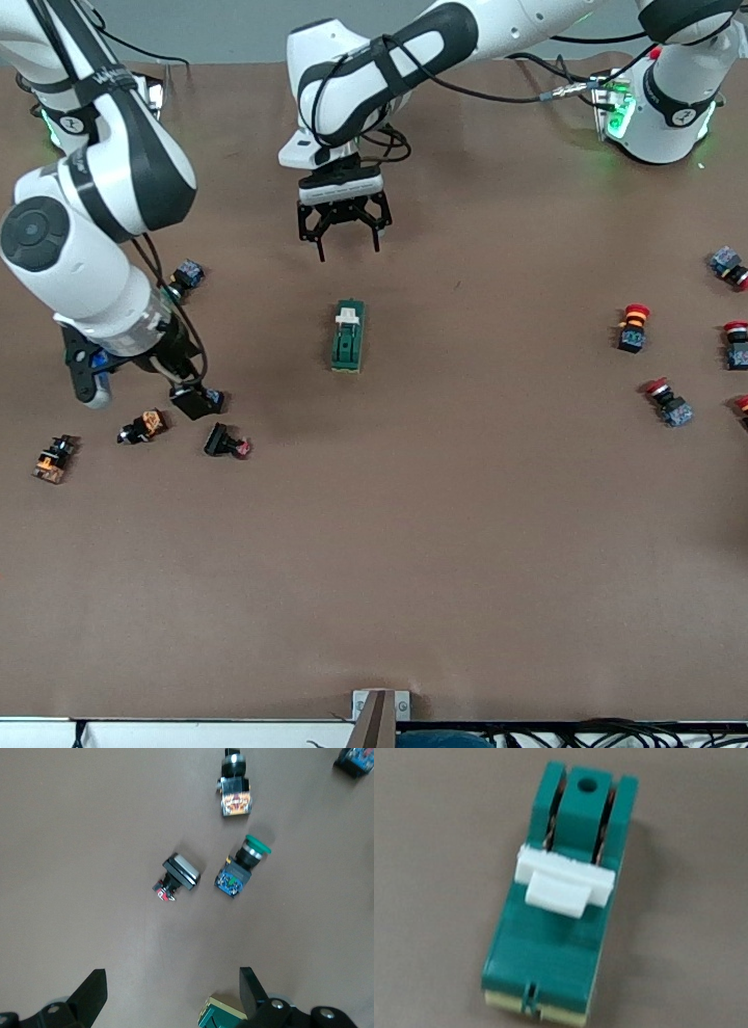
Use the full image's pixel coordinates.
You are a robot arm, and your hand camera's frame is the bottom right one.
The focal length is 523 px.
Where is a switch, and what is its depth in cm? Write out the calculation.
Position in the image: (556, 920)
Edges: (530, 1015), (585, 769)
Size in the image = √((585 - 530)² + (1015 - 769)²) = 252 px
Actual size ≈ 10.9 cm
Depth = focal length · actual size / size in the image = 523 · 10.9 / 252 = 22.6 cm
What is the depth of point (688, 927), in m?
0.245
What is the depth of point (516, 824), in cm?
27.5
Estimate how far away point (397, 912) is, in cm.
25.0
